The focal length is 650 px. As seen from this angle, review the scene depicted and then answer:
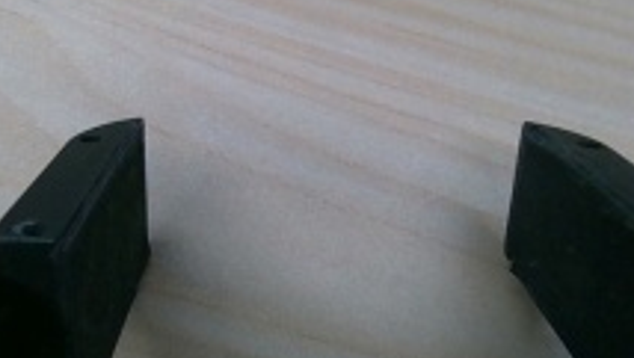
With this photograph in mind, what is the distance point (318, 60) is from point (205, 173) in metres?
0.032

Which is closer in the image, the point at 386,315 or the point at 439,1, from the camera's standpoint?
the point at 386,315

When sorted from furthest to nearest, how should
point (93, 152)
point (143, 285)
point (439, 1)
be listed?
point (439, 1)
point (143, 285)
point (93, 152)

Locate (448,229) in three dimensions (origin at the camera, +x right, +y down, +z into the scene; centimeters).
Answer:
(2.2, 0.8, 11.2)

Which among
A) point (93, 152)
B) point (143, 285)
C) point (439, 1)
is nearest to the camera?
point (93, 152)

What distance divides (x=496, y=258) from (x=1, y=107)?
92 millimetres

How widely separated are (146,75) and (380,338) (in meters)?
0.064

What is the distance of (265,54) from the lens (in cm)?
12.5

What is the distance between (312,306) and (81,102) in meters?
0.057

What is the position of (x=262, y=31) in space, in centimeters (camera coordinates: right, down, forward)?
(-1.1, -3.0, 12.8)

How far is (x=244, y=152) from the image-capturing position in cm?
11.5

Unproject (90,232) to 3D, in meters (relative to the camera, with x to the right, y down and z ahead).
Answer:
(-0.025, 0.006, 0.069)

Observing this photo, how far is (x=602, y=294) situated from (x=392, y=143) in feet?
0.166

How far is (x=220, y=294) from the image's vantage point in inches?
4.09

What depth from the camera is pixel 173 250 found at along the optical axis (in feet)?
0.348

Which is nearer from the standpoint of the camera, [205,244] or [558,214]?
[558,214]

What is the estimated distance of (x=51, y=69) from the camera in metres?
0.120

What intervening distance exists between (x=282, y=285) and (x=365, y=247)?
0.015 meters

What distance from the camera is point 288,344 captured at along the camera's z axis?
3.98 inches

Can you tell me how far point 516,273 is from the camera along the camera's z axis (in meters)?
0.108

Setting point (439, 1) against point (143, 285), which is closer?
point (143, 285)

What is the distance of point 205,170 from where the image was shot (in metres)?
0.113

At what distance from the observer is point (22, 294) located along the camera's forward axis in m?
0.063
